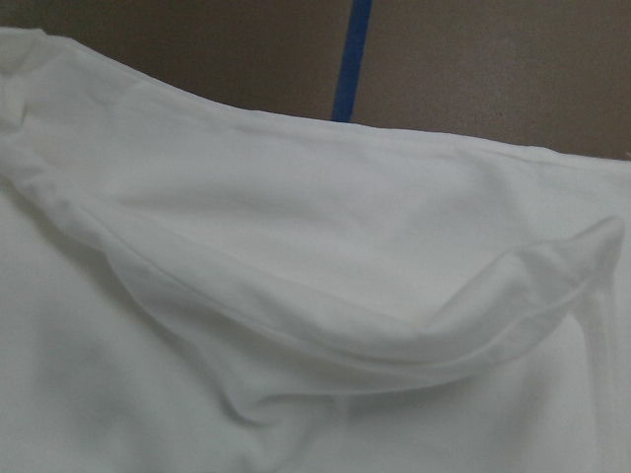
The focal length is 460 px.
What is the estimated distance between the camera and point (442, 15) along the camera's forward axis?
0.237 meters

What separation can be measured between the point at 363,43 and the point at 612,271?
0.524ft

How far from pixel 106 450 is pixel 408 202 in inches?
6.43

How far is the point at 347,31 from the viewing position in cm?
23.3

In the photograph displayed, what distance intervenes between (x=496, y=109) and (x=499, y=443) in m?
0.153

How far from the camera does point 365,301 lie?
0.199 m

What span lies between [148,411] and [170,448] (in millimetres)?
17

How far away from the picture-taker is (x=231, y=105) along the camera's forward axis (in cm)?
22.2

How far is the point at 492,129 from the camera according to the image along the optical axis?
0.728ft

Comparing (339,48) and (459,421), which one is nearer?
(459,421)

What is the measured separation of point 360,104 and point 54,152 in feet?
0.475

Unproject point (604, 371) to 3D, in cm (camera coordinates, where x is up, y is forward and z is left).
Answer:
(-5.8, 19.5, -12.3)

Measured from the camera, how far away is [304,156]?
21.5 cm

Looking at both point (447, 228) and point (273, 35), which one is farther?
point (273, 35)

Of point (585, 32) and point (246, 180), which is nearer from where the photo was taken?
point (246, 180)

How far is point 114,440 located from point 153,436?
16 millimetres

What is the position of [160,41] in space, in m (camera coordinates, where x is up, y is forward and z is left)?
(0.097, 0.229, 0.079)

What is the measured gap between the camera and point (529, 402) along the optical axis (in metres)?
0.189

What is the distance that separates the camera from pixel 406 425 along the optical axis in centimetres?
18.7

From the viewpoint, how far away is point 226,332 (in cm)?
17.7

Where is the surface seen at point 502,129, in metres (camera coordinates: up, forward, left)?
(0.051, 0.222, -0.090)
